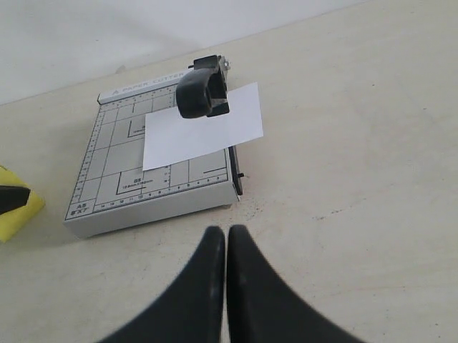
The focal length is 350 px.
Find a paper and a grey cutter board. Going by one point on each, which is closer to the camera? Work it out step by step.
Paper: at (175, 139), depth ≈ 39.8 cm
Grey cutter board: at (117, 196), depth ≈ 35.9 cm
Depths: 35.9 < 39.8
Closer to the camera: grey cutter board
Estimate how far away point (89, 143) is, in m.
0.437
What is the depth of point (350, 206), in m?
0.322
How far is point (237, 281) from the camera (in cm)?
8.6
